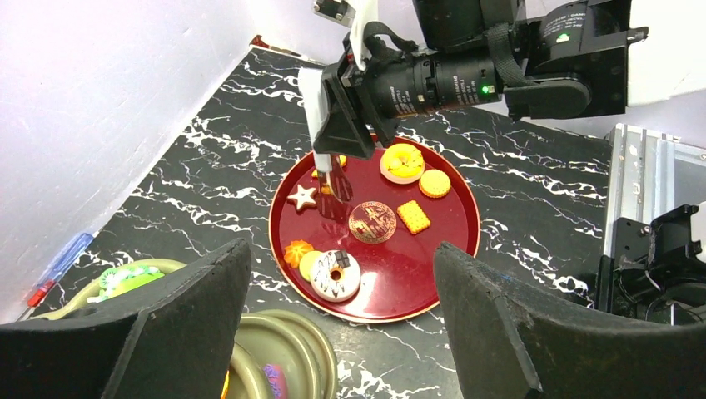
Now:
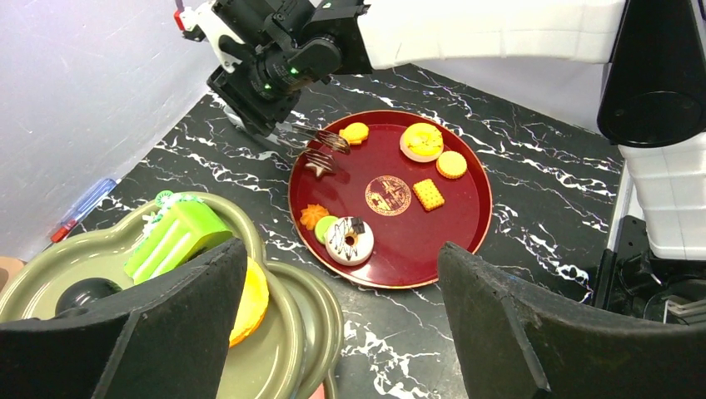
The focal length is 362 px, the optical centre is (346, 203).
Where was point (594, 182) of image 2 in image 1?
[582, 186]
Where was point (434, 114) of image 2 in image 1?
[412, 132]
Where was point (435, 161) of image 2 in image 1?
[417, 181]
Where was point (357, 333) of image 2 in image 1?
[352, 373]
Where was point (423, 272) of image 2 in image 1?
[416, 300]
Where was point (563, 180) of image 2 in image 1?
[550, 187]
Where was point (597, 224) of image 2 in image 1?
[590, 230]
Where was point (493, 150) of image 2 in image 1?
[476, 163]
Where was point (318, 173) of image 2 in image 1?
[299, 206]
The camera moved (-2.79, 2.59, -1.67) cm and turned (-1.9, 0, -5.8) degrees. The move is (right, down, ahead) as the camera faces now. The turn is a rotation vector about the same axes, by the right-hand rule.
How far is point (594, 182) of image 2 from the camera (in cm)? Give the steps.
In image 1: (582, 186)
Lens distortion: small
With the camera's turn undone = (582, 186) rotated by (1.9, 0, 5.8) degrees = (583, 198)
Parallax in y = 198 - 182 = 16 px
Pixels from centre = 198 - 203 = -5 px
Depth = (focal length × move down - pixels from centre × move ahead) / parallax = (362 × 2.59 - (-5) × (-1.67)) / 16 = (937.58 - 8.35) / 16 = 929.23 / 16 = 58.1 cm
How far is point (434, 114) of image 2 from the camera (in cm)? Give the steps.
In image 1: (412, 132)
Lens distortion: small
With the camera's turn undone = (412, 132) rotated by (1.9, 0, 5.8) degrees = (420, 127)
Parallax in x = 420 - 434 = -14 px
Pixels from centre = 420 - 346 = 74 px
Depth = (focal length × move right - pixels from centre × move ahead) / parallax = (362 × (-2.79) - 74 × (-1.67)) / (-14) = (-1009.98 - (-123.58)) / (-14) = -886.4 / (-14) = 63.3 cm
